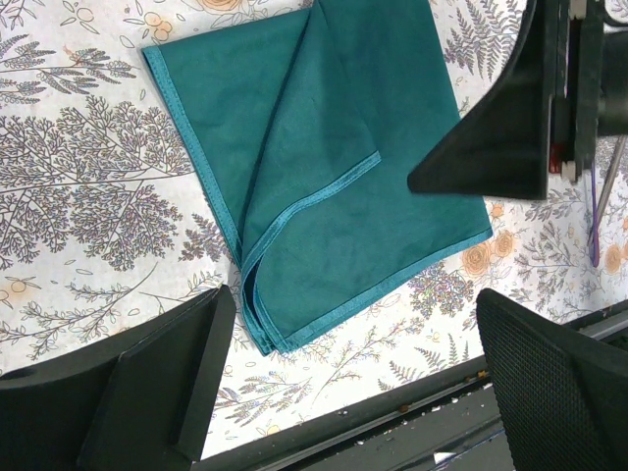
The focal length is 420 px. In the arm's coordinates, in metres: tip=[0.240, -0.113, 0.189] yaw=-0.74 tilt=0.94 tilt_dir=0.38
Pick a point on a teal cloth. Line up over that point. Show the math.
Teal cloth: pixel (308, 95)
Spot straight below the gripper: (226, 251)
Offset right in the picture ≈ 0.062 m
Offset up in the picture ≈ 0.118 m
Picture right, in the arm's axes = (cos(yaw), sin(yaw)) = (cos(-0.74), sin(-0.74)) = (0.738, -0.674)
Picture up, in the arm's axes = (-sin(yaw), cos(yaw)) = (0.674, 0.738)
Move = offset right × picture right + offset up × picture up = 0.062 × (0.738, -0.674) + 0.118 × (0.674, 0.738) = (0.125, 0.045) m
Goal = tip + move = (0.240, -0.113) + (0.125, 0.045) = (0.365, -0.068) m
Distance to move = √(0.125² + 0.045²) = 0.133 m
Lined up to begin with (within 0.02 m)? 0.133 ≥ 0.02, so no
